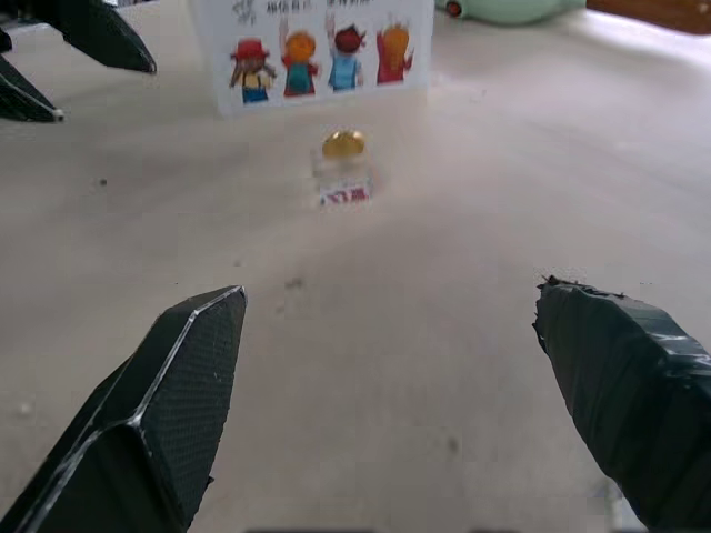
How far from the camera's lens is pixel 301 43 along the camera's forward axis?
0.302 metres

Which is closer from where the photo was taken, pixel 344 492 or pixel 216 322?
pixel 216 322

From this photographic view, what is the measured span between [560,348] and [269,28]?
283 mm

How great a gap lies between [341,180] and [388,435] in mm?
145

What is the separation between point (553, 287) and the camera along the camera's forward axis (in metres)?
0.097

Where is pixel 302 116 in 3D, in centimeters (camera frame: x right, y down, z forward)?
(-2.9, -10.3, 30.1)

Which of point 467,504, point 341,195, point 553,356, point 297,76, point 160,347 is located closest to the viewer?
point 160,347

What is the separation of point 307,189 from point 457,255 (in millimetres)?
88

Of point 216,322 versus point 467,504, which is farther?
point 467,504

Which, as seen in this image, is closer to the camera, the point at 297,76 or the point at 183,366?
the point at 183,366

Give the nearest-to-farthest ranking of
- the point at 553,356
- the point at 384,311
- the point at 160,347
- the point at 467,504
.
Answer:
the point at 160,347
the point at 553,356
the point at 467,504
the point at 384,311

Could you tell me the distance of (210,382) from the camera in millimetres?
78

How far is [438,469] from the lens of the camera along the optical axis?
127 mm

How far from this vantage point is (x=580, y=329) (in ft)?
0.271

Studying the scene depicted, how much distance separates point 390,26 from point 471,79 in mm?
80

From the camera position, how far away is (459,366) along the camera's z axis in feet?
0.496

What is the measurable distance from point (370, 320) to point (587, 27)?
437 mm

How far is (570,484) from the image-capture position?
121 millimetres

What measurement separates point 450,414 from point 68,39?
0.251 meters

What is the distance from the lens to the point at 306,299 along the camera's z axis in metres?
0.178

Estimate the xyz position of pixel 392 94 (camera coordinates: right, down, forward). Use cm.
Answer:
(3.6, -12.8, 32.7)

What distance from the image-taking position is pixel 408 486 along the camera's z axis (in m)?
0.124

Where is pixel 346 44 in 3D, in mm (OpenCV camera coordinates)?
(1, -158, 311)
